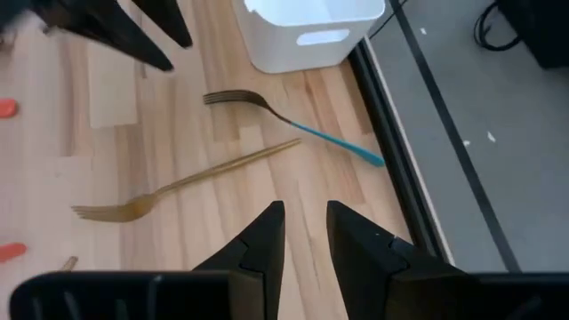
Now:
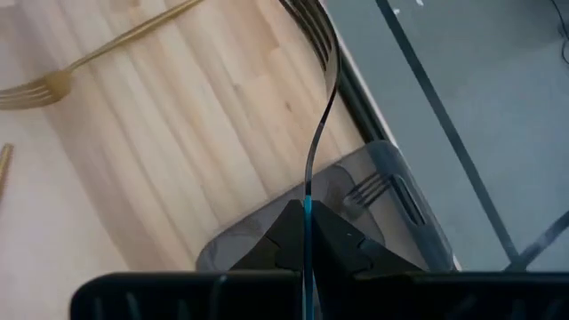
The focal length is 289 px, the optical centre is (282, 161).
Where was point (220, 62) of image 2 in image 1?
[300, 210]
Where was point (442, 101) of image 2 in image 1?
[512, 247]
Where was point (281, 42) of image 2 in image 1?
[365, 199]
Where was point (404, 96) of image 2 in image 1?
[466, 231]
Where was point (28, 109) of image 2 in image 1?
[108, 223]
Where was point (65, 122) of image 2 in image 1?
[135, 243]
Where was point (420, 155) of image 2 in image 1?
hidden
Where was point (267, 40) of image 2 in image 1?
[351, 194]
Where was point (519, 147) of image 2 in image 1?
out of view
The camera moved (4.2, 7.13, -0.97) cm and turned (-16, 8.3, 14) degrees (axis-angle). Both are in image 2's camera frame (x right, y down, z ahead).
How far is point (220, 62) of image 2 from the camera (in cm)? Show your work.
In image 1: (300, 210)
Lens distortion: small
Corrected for the turn = (300, 210) rotated by (16, -8.3, -14) degrees = (260, 129)
Shift in y = 129 - 62 = 67 px
Pixels from centre = 129 - 161 = -32 px
Depth = (focal length * move down - pixels from centre * move ahead) / shift = (289 * 7.13 - (-32) * (-0.97)) / 67 = (2060.57 - 31.04) / 67 = 2029.53 / 67 = 30.3 cm
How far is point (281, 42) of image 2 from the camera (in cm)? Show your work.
In image 1: (365, 199)
Lens distortion: small
Corrected for the turn = (365, 199) rotated by (16, -8.3, -14) degrees = (319, 103)
Shift in y = 103 - 42 = 61 px
Pixels from centre = 103 - 161 = -58 px
Depth = (focal length * move down - pixels from centre * move ahead) / shift = (289 * 7.13 - (-58) * (-0.97)) / 61 = (2060.57 - 56.26) / 61 = 2004.31 / 61 = 32.9 cm
